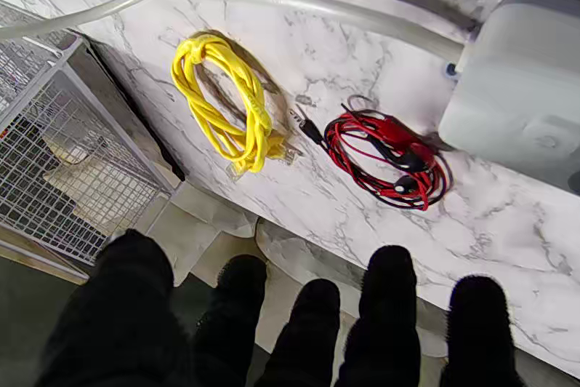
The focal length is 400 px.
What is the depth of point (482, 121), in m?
0.128
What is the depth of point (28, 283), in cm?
84.7
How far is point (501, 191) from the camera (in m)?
0.202
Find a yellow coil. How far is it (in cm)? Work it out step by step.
Pixel: (246, 146)
Endpoints: (191, 38), (263, 163)
Span in the image = √((263 − 191)² + (163 − 38)²) = 144 px
Physical span ≈ 8.8 cm
Distance from the camera = focal length × physical span ÷ span in the image = 400 × 8.8 ÷ 144 = 24.4 cm
